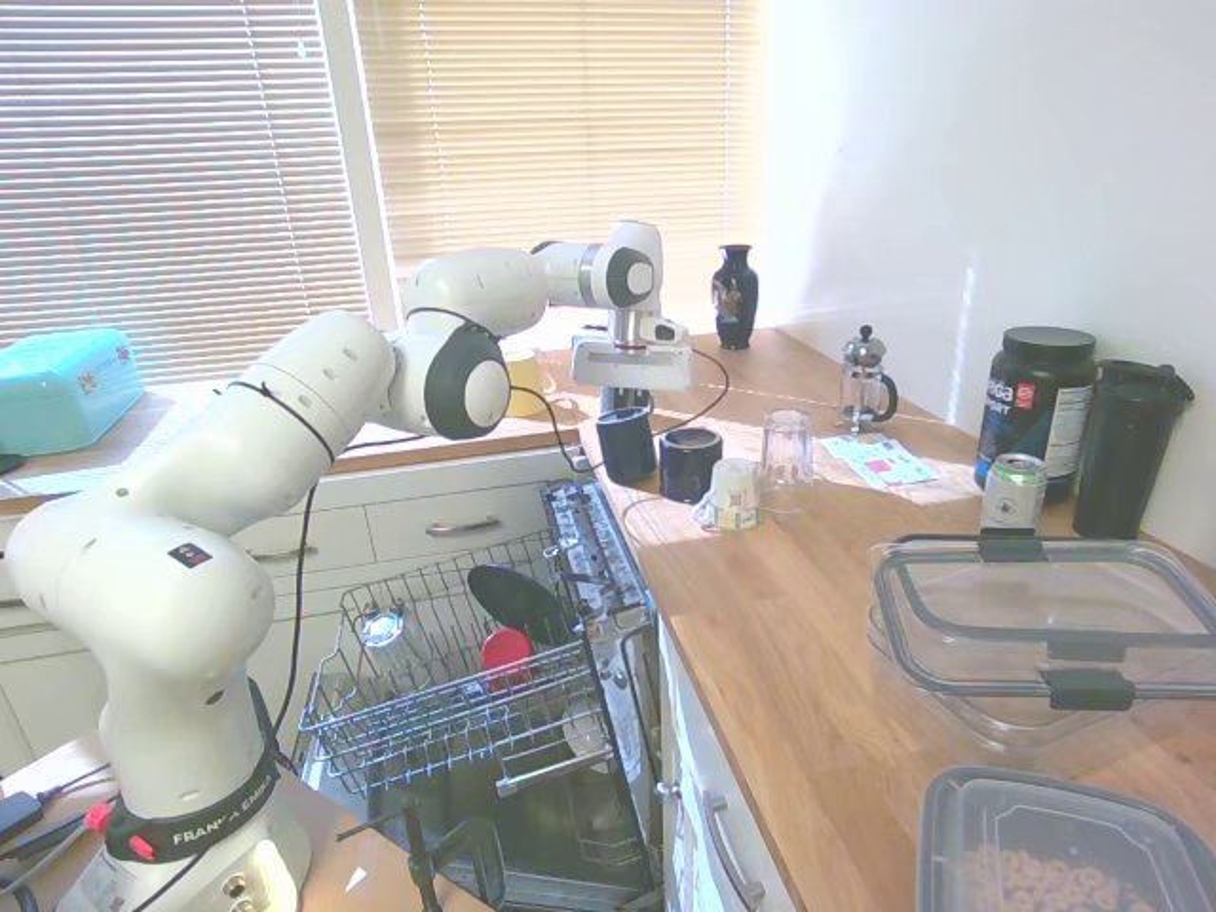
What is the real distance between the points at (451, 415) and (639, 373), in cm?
50.2
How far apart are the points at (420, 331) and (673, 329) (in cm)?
46.6
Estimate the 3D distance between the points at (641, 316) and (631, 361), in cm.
8.0
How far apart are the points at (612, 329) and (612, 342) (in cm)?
3.1
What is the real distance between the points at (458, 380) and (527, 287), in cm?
18.7
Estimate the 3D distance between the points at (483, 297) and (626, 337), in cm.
37.9
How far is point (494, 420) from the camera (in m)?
0.78
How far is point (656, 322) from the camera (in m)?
1.15
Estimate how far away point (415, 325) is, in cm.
79.9
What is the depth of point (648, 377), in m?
1.18
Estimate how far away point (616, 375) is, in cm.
119.9
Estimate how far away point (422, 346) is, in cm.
75.9
